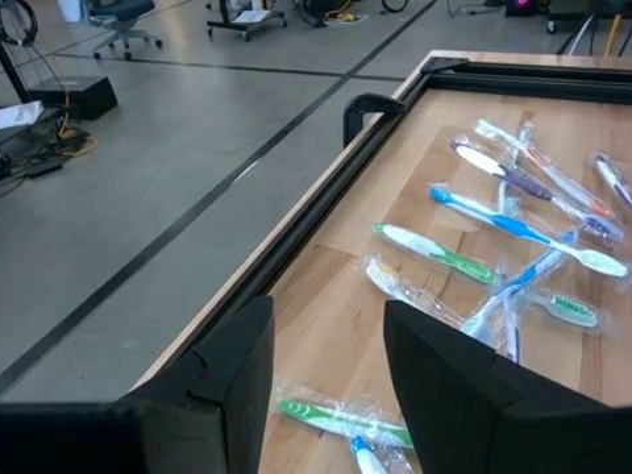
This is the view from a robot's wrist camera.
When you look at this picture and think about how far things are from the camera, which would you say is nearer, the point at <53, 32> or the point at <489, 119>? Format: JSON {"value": "point at <489, 119>"}
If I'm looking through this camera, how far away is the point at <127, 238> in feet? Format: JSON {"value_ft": 6.0}
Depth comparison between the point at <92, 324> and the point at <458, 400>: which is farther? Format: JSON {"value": "point at <92, 324>"}
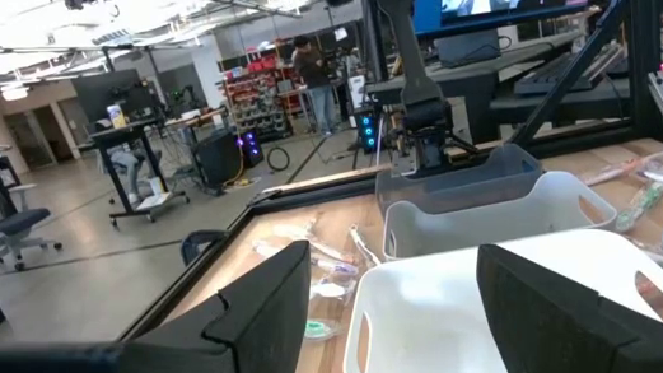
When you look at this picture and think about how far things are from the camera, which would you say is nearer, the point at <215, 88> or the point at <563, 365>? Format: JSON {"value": "point at <563, 365>"}
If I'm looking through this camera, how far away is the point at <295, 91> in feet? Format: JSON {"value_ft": 15.4}
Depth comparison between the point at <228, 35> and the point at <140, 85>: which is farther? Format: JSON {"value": "point at <228, 35>"}
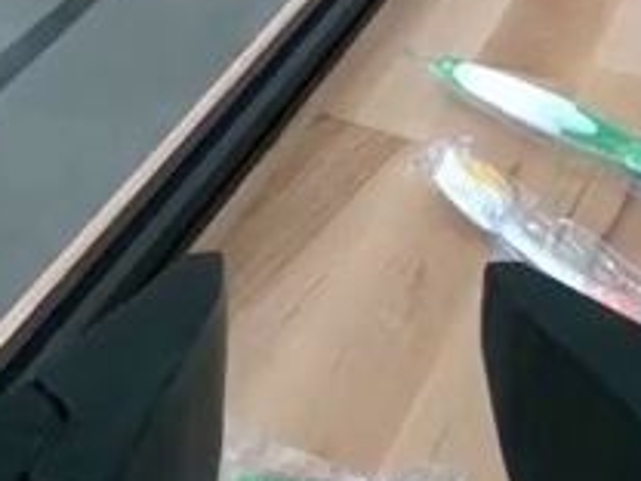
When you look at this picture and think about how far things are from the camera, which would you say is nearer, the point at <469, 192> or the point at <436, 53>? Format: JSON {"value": "point at <469, 192>"}
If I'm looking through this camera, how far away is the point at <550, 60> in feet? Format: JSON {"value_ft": 1.3}
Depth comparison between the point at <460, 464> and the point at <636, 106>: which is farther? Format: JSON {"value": "point at <636, 106>"}
